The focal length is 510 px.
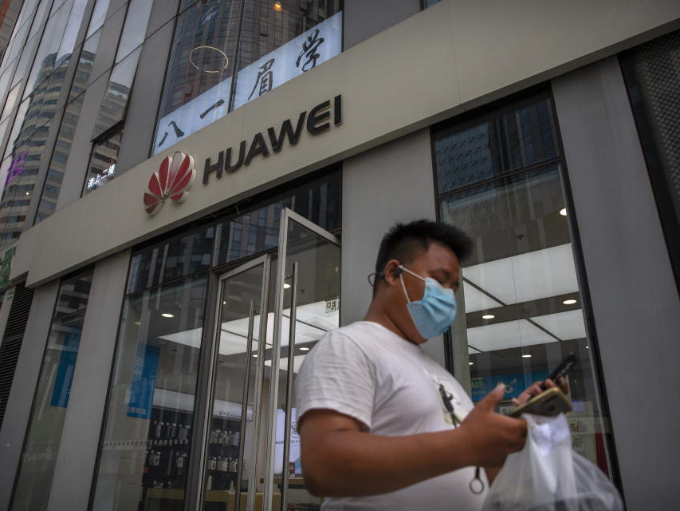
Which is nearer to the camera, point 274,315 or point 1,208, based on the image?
point 274,315

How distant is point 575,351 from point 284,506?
217 cm

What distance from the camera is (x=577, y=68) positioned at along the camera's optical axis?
11.5ft

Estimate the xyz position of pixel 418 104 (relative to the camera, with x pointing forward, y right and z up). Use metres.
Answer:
(4.05, 0.63, 1.20)

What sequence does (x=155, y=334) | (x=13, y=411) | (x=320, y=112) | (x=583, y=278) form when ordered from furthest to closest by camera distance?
(x=13, y=411)
(x=155, y=334)
(x=320, y=112)
(x=583, y=278)

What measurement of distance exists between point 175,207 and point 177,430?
8.05 feet

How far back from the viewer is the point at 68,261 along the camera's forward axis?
23.0 feet

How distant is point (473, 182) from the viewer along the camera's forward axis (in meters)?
3.81

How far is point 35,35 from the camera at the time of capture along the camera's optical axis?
12775mm

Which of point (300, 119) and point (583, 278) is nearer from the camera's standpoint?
point (583, 278)

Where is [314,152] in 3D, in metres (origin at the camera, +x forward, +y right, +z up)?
(4.63, -0.23, 0.94)

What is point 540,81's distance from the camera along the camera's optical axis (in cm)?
356

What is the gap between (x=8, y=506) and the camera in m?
6.28

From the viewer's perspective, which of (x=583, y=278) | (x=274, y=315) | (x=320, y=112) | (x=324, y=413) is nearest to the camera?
(x=324, y=413)

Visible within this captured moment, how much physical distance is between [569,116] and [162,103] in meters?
5.52

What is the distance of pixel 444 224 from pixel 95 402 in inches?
225

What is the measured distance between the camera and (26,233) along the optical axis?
8.27 metres

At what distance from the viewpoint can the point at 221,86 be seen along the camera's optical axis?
630cm

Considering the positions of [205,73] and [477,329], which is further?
[205,73]

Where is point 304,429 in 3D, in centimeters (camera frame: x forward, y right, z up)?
(107, -8, -37)

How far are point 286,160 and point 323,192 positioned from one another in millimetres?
481

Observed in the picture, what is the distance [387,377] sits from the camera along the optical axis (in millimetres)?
1173

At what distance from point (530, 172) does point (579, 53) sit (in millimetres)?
810
